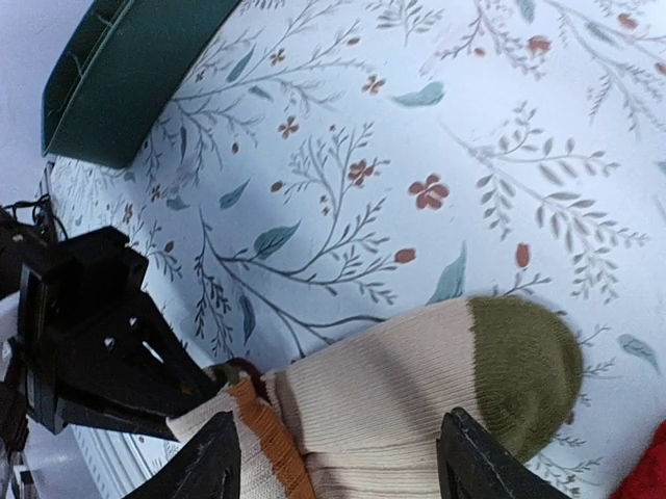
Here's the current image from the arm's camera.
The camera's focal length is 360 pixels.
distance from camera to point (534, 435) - 106mm
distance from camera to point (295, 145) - 191mm
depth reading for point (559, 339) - 109mm
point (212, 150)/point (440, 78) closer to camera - point (440, 78)
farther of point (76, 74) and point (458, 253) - point (76, 74)
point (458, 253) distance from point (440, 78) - 86mm
